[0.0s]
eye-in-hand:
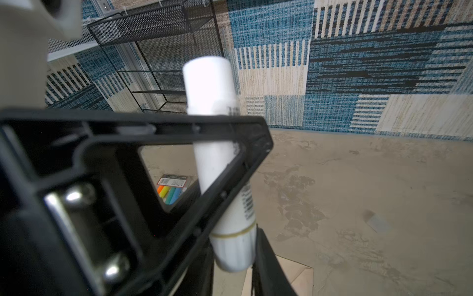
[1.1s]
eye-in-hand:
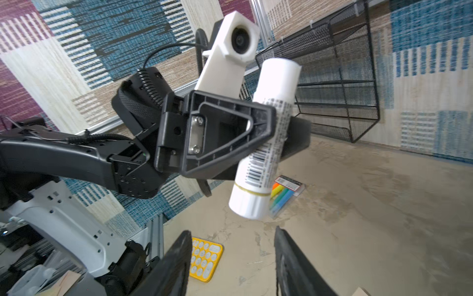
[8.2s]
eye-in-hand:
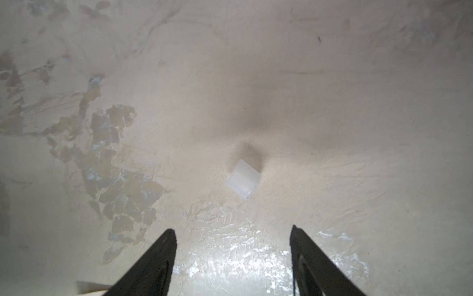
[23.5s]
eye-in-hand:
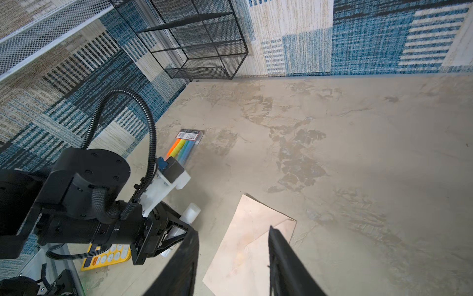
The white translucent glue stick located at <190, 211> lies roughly 257 millimeters from the fingertips.
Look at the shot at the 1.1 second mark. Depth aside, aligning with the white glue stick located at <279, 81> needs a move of 28 millimeters right and 75 millimeters up.
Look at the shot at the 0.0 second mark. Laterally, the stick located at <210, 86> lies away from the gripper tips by 9 millimeters left.
